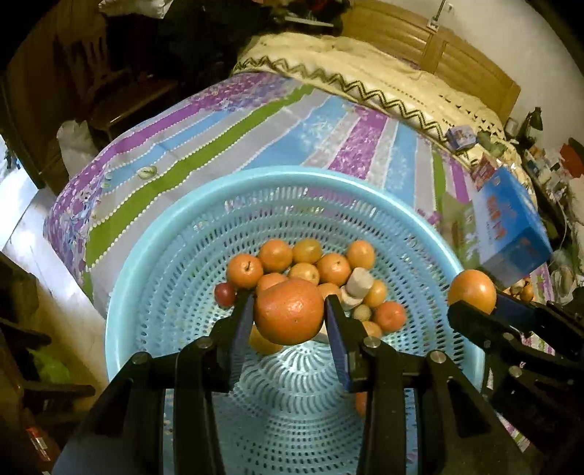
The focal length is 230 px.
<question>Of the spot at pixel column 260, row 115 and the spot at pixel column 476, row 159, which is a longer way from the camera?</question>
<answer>The spot at pixel column 476, row 159</answer>
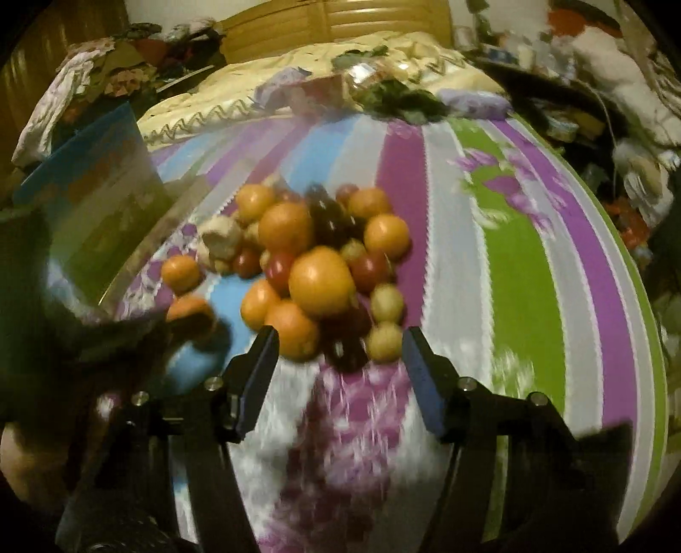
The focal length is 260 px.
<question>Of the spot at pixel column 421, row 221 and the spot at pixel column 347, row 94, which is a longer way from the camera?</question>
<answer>The spot at pixel column 347, row 94</answer>
